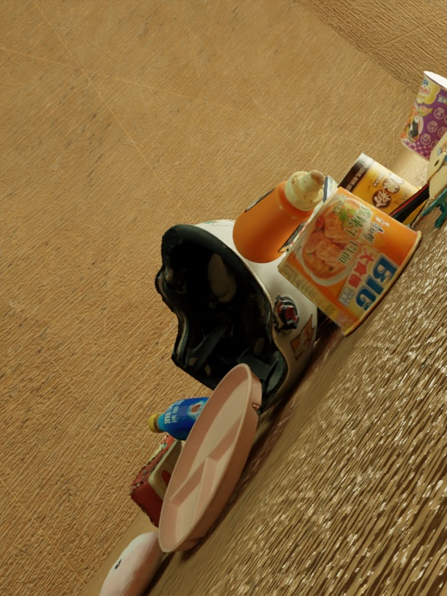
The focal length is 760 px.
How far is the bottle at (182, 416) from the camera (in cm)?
113.8
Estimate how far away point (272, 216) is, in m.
0.802
